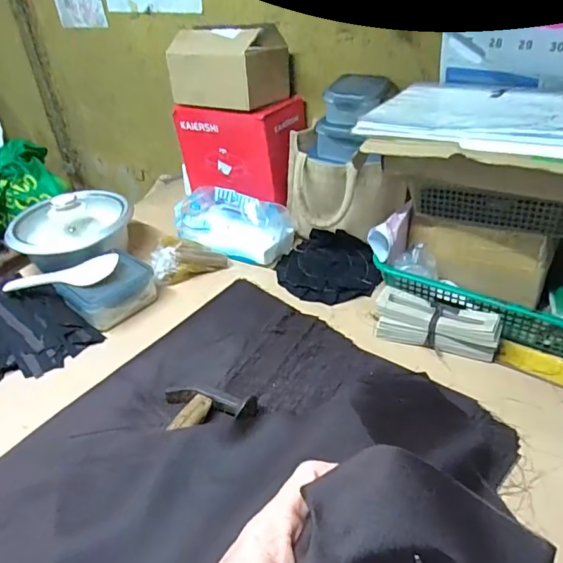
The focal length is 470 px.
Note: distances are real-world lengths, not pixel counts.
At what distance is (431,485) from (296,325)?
17.86 inches

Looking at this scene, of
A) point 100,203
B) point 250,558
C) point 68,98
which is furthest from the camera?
point 68,98

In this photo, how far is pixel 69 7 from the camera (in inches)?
46.92

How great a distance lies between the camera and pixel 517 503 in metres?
0.494

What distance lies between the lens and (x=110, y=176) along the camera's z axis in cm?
145.4

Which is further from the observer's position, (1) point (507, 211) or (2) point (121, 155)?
(2) point (121, 155)

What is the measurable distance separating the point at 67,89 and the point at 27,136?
0.790ft

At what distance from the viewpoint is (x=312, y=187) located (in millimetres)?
802

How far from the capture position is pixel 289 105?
2.951 ft

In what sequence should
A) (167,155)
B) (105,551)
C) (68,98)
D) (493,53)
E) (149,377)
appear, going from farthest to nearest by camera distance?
1. (68,98)
2. (167,155)
3. (493,53)
4. (149,377)
5. (105,551)

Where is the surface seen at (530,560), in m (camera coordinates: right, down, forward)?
(0.131, 0.147, 0.249)

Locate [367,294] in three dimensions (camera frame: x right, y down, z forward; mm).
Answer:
(144, 22, 785)

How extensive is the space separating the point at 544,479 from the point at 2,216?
115.5 cm

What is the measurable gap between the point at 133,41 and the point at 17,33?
15.85 inches

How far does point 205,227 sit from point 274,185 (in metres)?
0.155

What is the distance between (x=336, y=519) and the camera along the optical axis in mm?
210

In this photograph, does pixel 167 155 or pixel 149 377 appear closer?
pixel 149 377

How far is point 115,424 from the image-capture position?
55.2 centimetres

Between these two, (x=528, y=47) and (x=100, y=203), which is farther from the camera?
(x=100, y=203)

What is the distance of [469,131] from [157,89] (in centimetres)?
85.8

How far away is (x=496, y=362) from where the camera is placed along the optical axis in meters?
0.647

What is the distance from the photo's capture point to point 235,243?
0.875 metres

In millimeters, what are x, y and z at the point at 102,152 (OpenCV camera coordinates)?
(-534, -387, 1412)
